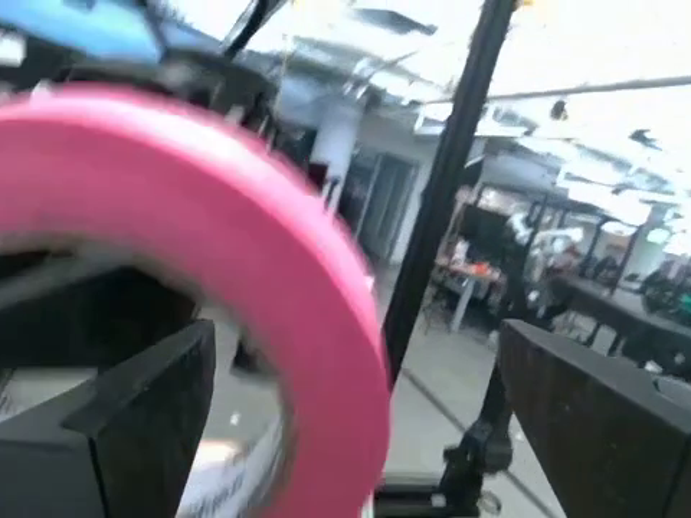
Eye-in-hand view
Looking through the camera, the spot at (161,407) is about 75 mm away.
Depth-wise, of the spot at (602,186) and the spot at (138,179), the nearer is the spot at (138,179).
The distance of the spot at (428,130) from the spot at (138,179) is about 5490 mm.
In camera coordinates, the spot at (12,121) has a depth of 67 mm.
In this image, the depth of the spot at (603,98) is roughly 4727 mm.
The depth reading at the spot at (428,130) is 5285 mm.
